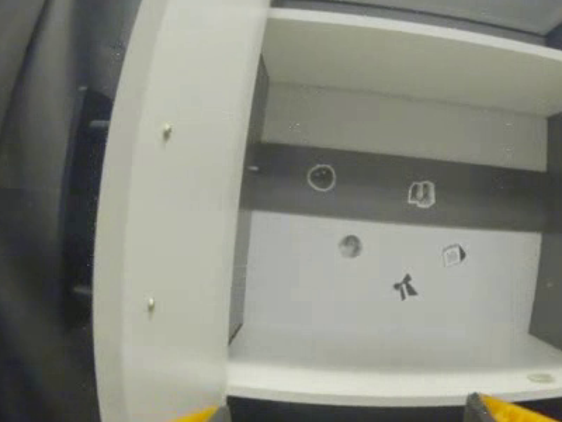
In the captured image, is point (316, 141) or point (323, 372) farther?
point (316, 141)

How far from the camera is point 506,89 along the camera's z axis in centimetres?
57.3

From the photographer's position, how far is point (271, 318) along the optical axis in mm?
696

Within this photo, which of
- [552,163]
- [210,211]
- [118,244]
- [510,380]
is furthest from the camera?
[552,163]

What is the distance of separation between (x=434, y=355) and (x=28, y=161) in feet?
2.699

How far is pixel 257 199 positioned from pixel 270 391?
0.346 meters

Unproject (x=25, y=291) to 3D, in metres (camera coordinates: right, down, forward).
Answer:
(-0.511, 0.188, 0.779)

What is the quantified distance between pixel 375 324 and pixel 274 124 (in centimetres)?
39.2

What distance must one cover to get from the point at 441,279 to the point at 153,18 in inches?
24.42

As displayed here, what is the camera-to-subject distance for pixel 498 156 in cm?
65.9

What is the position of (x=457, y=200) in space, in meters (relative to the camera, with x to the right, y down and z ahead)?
(0.276, -0.016, 0.665)

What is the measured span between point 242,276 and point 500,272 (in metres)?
0.413

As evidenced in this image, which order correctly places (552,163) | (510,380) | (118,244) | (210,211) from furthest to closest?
(552,163) → (510,380) → (210,211) → (118,244)

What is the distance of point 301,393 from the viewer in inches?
17.05

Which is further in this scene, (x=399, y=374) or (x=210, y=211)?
(x=399, y=374)

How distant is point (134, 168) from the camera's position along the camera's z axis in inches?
7.45

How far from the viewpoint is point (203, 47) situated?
0.850 feet

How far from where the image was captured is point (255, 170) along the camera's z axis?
663mm

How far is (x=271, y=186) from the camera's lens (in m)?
0.687

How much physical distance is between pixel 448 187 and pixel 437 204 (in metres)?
0.035

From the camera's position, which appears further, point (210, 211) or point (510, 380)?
point (510, 380)

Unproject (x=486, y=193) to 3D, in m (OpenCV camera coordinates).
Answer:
(0.327, -0.029, 0.661)

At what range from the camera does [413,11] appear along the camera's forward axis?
681 mm
